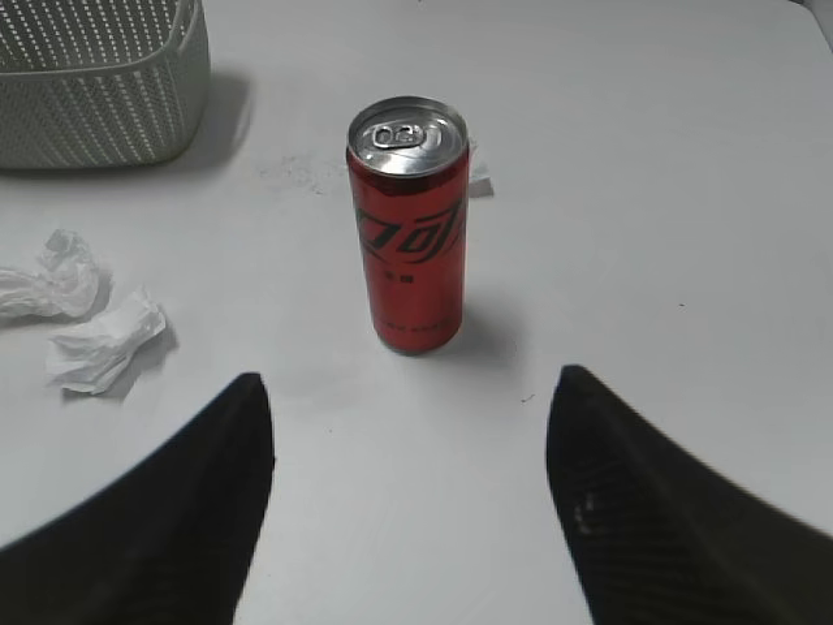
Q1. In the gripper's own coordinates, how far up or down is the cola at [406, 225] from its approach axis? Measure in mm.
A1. down: 20 millimeters

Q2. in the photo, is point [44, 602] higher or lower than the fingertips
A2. lower

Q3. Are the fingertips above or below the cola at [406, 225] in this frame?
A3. below

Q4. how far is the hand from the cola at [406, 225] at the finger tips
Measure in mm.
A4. 177 millimeters

